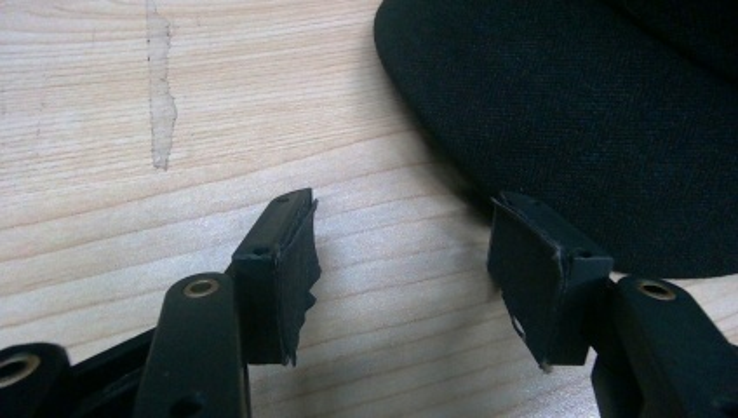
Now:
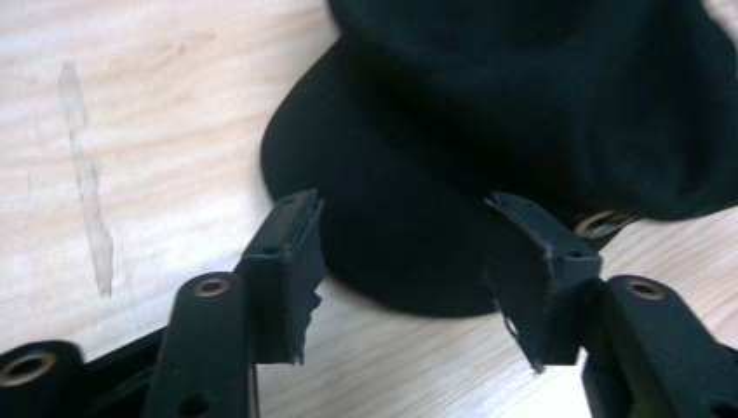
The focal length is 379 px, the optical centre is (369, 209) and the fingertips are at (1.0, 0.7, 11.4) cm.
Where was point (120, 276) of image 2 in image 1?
[181, 149]
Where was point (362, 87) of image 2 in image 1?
out of view
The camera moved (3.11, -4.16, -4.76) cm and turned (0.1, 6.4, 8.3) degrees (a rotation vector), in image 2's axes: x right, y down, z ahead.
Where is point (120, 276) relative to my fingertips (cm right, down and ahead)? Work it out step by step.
Match in image 1: (181, 149)
Lens distortion: small
Corrected for the turn = (181, 149) rotated by (-0.1, -6.4, -8.3) degrees = (118, 179)
Disparity in y = 179 - 276 = -97 px
Pixels from centre = 179 - 209 = -30 px
Depth = (focal length * move down - pixels from centre * move ahead) / disparity = (379 * (-4.16) - (-30) * (-4.76)) / (-97) = (-1576.64 - 142.8) / (-97) = -1719.44 / (-97) = 17.7 cm
Right of the camera = (x - centre x) * depth / focal length = (120 - 369) * 17.7 / 379 = -11.6 cm
Down from the camera = (y - centre y) * depth / focal length = (276 - 209) * 17.7 / 379 = 3.1 cm
From the fingertips = (right, down, depth) - fingertips = (-11.6, 3.1, 17.7) - (1.0, 0.7, 11.4) = (-12.6, 2.4, 6.3) cm
Between the fingers? no
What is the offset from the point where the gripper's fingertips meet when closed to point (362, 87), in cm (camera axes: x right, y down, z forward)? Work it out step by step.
Match in image 1: out of view, so can't triangulate
Depth by eye ~ 21.2 cm
Right of the camera = (x - centre x) * depth / focal length = (362 - 369) * 21.2 / 379 = -0.4 cm
Down from the camera = (y - centre y) * depth / focal length = (87 - 209) * 21.2 / 379 = -6.8 cm
From the fingertips = (right, down, depth) - fingertips = (-0.4, -6.8, 21.2) - (1.0, 0.7, 11.4) = (-1.4, -7.5, 9.8) cm
Between the fingers? no
